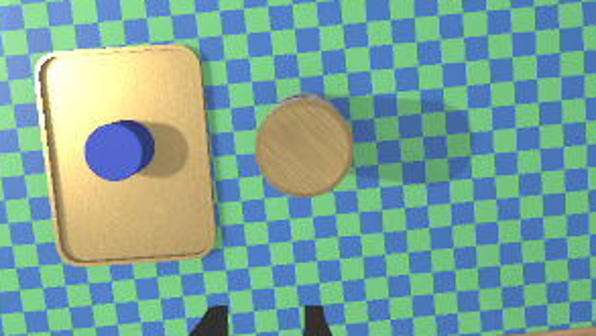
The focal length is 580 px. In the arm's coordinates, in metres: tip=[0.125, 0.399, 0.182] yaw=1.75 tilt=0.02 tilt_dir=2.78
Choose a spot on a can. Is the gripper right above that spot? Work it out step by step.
Can: pixel (304, 145)
Going straight down, the gripper lands at: (292, 154)
Offset right in the image ~ 0.007 m
Offset up in the image ~ 0.006 m
Image right, in the arm's axes = (cos(yaw), sin(yaw)) = (cos(1.75), sin(1.75)) = (-0.178, 0.984)
Image up, in the arm's axes = (-sin(yaw), cos(yaw)) = (-0.984, -0.178)
Move = offset right * image right + offset up * image up = 0.007 * (-0.178, 0.984) + 0.006 * (-0.984, -0.178) = (-0.007, 0.006) m
Target = tip + move = (0.125, 0.399) + (-0.007, 0.006) = (0.118, 0.405) m
Length of the move = sqrt((-0.007)**2 + 0.006**2) = 0.009 m
Lined up (within 0.02 m)? 0.009 < 0.02, so yes
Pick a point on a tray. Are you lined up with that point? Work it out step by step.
Tray: pixel (165, 188)
Going straight down, the gripper lands at: (292, 154)
Offset right in the image ~ -0.113 m
Offset up in the image ~ -0.046 m
Image right, in the arm's axes = (cos(yaw), sin(yaw)) = (cos(1.75), sin(1.75)) = (-0.178, 0.984)
Image up, in the arm's axes = (-sin(yaw), cos(yaw)) = (-0.984, -0.178)
Move = offset right * image right + offset up * image up = -0.113 * (-0.178, 0.984) + (-0.046) * (-0.984, -0.178) = (0.065, -0.103) m
Target = tip + move = (0.125, 0.399) + (0.065, -0.103) = (0.190, 0.296) m
Length of the move = sqrt(0.065**2 + (-0.103)**2) = 0.122 m
Lined up (within 0.02 m)? 0.122 >= 0.02, so no
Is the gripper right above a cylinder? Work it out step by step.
Cylinder: pixel (118, 149)
Going straight down, the gripper lands at: (292, 154)
Offset right in the image ~ -0.138 m
Offset up in the image ~ -0.006 m
Image right, in the arm's axes = (cos(yaw), sin(yaw)) = (cos(1.75), sin(1.75)) = (-0.178, 0.984)
Image up, in the arm's axes = (-sin(yaw), cos(yaw)) = (-0.984, -0.178)
Move = offset right * image right + offset up * image up = -0.138 * (-0.178, 0.984) + (-0.006) * (-0.984, -0.178) = (0.030, -0.135) m
Target = tip + move = (0.125, 0.399) + (0.030, -0.135) = (0.155, 0.264) m
Length of the move = sqrt(0.030**2 + (-0.135)**2) = 0.138 m
Lined up (within 0.02 m)? 0.138 >= 0.02, so no
